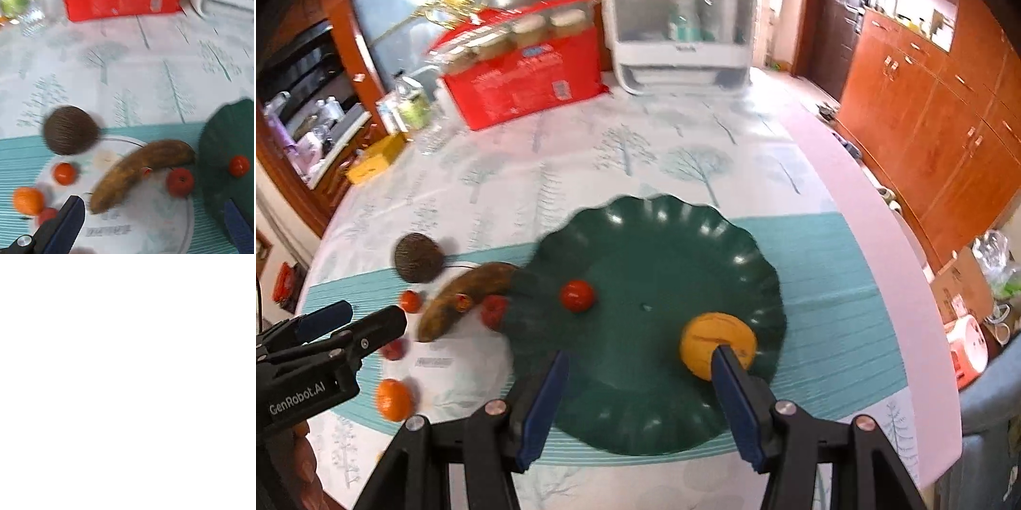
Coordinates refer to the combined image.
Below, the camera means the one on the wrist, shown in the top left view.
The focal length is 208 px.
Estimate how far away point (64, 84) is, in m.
0.318
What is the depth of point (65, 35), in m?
0.393
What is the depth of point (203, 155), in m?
0.248
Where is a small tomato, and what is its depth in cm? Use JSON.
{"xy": [64, 173], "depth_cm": 22.5}
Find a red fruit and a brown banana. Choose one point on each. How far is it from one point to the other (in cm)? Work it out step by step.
Red fruit: pixel (180, 182), depth ~ 22.9 cm
Brown banana: pixel (139, 169), depth ~ 22.7 cm
Gap across the image ~ 4.8 cm
Depth gap = 22.9 - 22.7 = 0.2 cm
Distance = sqrt(gap across the image**2 + depth gap**2) = sqrt(4.8**2 + 0.2**2) = 4.8 cm
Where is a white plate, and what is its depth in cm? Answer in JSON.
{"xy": [153, 239], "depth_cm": 21.9}
